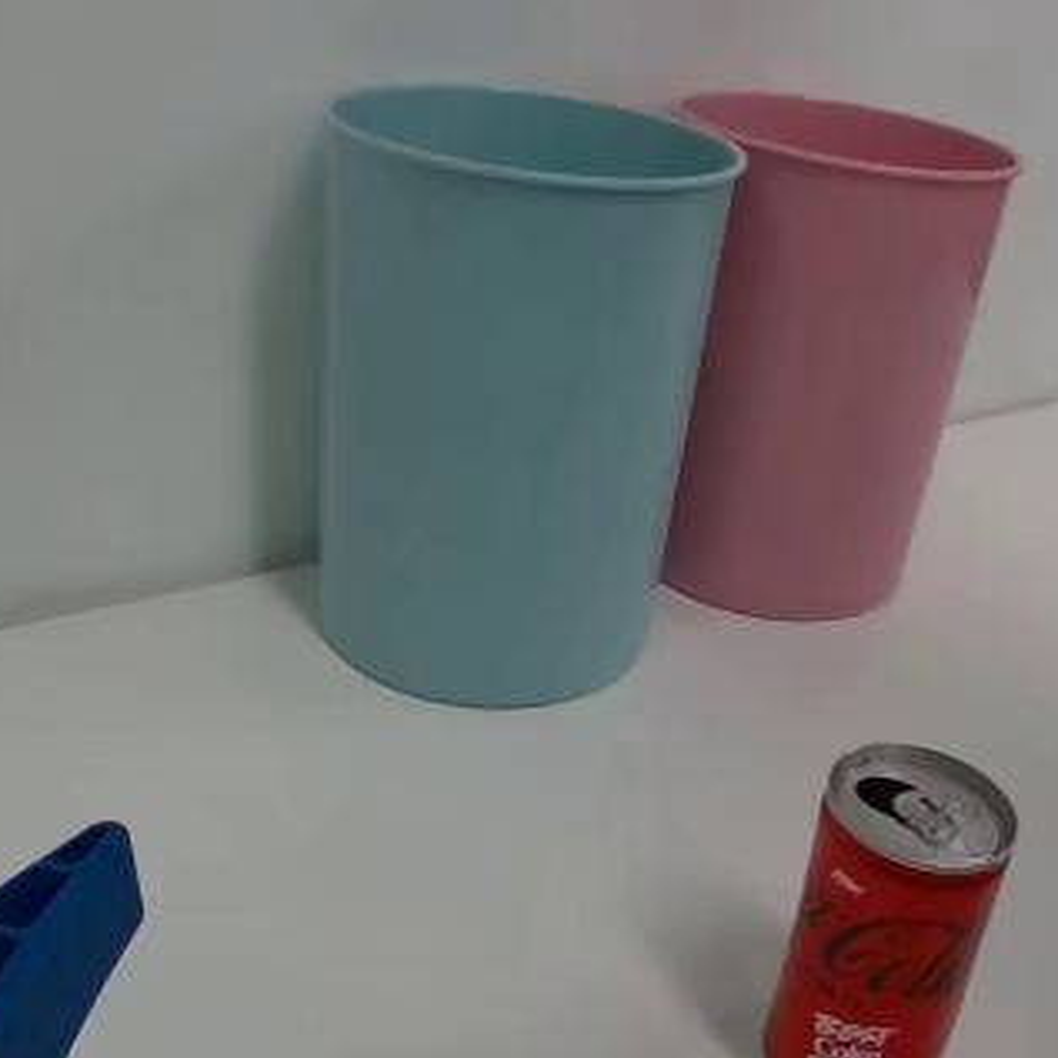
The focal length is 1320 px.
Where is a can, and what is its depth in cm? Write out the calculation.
Location: (889, 986)
Edges: (794, 914), (974, 965)
Apparent size = sqrt((974 - 794)^2 + (965 - 914)^2) = 187 px
True size: about 5.0 cm
Distance = focal length * true size / apparent size = 1320 * 5.0 / 187 = 35.3 cm
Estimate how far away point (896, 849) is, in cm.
33.9
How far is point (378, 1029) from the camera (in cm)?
38.9
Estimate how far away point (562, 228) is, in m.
0.446
